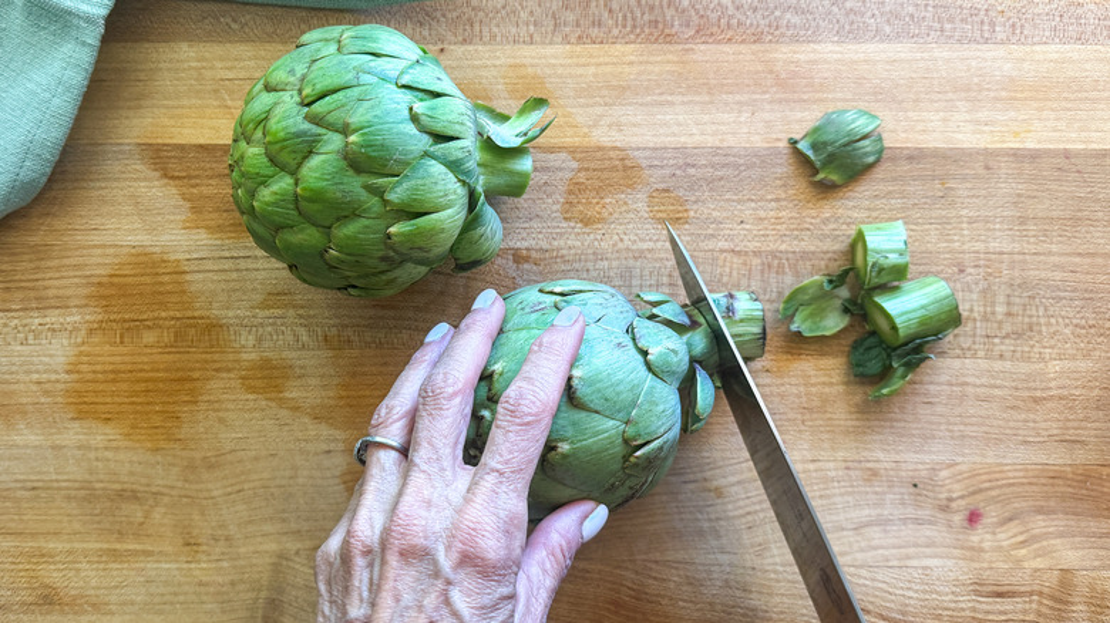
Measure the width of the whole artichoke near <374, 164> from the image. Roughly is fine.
4 inches
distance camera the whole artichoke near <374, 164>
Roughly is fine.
14 inches
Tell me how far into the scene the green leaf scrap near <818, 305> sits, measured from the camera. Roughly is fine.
17 inches
